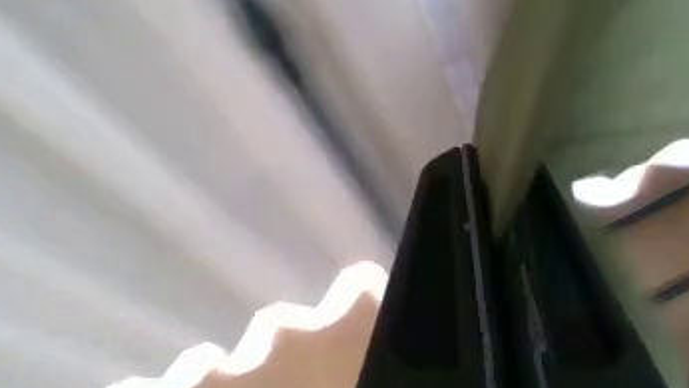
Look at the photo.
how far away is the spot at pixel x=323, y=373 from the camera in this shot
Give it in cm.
130.5 centimeters

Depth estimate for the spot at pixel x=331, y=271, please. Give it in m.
1.265 meters

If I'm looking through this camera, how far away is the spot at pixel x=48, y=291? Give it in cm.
107.5 centimeters

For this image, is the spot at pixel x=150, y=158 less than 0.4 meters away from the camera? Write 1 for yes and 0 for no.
0

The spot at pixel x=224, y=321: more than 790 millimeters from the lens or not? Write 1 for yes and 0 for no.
1

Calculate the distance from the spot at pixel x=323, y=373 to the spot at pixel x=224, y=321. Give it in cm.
21.7 centimeters

